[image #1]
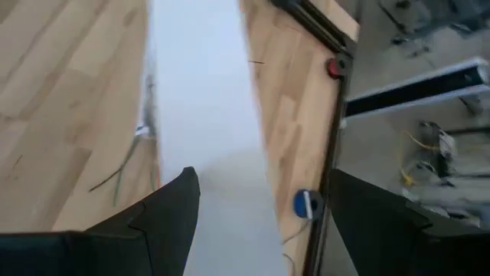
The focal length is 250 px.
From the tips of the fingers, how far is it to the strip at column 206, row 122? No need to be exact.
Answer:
About 42 millimeters.
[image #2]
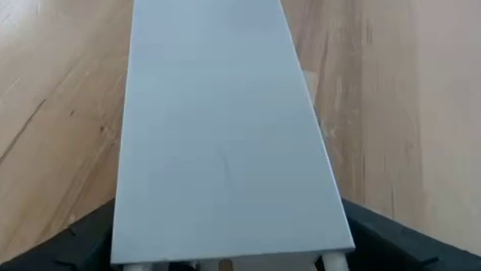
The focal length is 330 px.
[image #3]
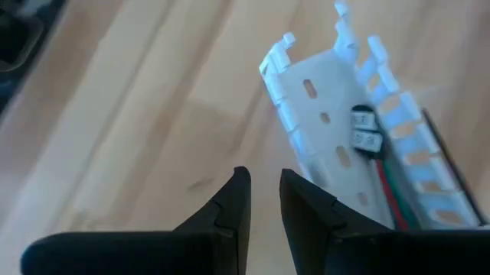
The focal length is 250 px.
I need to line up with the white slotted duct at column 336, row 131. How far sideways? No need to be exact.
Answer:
It comes to 38 millimeters right.
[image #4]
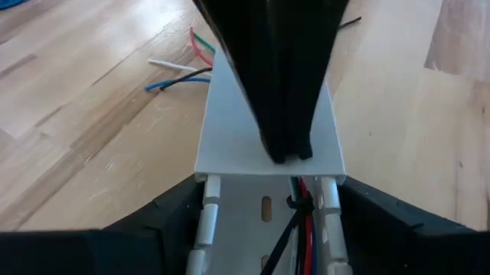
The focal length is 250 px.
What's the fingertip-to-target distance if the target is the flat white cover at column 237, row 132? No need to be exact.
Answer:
The flat white cover at column 237, row 132 is 29 millimeters away.
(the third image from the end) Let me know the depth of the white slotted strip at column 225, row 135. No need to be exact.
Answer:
Around 87 millimeters.
